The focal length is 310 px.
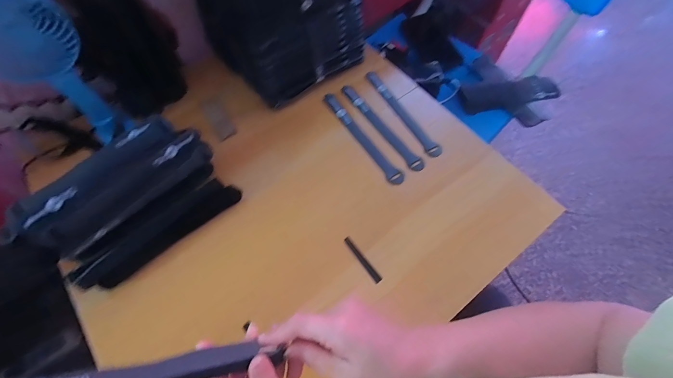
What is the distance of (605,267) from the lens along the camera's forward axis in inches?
40.32

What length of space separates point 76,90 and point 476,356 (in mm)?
606

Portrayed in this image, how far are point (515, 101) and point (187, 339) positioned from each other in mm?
781

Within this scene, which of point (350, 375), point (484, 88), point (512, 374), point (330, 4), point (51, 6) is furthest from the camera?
point (484, 88)

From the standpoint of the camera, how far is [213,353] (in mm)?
237

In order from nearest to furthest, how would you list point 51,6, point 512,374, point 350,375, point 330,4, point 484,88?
point 350,375
point 512,374
point 51,6
point 330,4
point 484,88

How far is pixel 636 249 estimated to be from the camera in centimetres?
109.8

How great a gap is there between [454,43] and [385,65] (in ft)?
0.926

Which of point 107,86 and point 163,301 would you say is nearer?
point 163,301

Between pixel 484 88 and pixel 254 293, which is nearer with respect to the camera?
pixel 254 293

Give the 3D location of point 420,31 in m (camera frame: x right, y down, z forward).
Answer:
(0.270, -0.511, 0.996)

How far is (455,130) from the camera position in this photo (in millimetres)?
487

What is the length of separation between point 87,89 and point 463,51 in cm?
74.5

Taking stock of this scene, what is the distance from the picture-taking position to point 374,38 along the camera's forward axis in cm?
82.9

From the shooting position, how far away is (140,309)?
389 mm

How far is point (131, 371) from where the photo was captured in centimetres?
20.4

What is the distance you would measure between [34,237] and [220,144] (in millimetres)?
248

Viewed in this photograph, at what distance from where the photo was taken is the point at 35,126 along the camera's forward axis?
50.1 centimetres

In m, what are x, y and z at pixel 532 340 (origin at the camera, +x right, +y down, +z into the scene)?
(0.188, 0.145, 0.295)

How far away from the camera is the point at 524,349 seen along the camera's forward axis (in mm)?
292

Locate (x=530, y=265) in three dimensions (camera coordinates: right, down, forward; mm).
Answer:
(606, 238, 961)

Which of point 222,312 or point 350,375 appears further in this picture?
point 222,312

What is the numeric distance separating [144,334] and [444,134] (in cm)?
49.9
